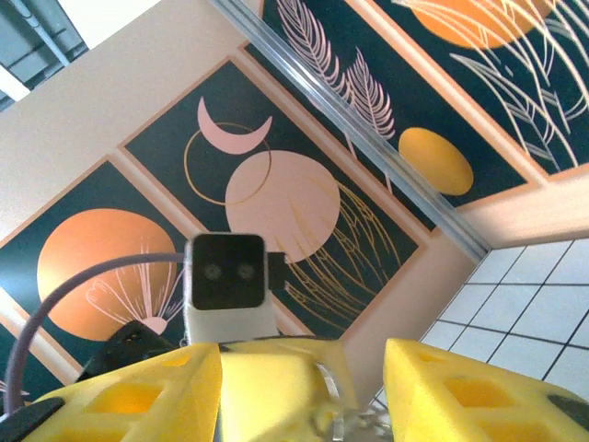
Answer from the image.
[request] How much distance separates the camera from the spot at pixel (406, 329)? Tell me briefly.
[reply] Depth: 779 millimetres.
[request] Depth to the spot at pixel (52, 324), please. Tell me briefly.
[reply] 694 millimetres or so.
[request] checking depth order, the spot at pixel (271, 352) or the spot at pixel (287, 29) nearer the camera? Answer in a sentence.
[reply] Pretty sure it's the spot at pixel (271, 352).
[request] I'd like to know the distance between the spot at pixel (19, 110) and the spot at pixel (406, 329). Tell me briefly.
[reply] Roughly 924 millimetres in a straight line.
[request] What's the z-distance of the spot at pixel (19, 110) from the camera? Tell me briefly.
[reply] 735 millimetres or so.
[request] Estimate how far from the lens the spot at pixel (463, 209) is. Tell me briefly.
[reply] Close to 799 millimetres.
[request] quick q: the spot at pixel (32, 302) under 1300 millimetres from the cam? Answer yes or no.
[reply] Yes
